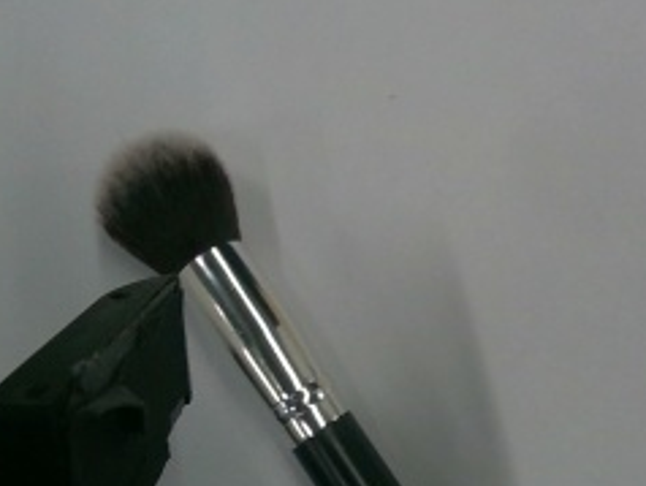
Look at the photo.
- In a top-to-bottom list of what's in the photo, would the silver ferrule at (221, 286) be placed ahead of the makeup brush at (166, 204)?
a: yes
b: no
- b
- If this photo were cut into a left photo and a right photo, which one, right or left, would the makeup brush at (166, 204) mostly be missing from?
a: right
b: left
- a
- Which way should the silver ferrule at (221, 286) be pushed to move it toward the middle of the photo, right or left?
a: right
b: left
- a
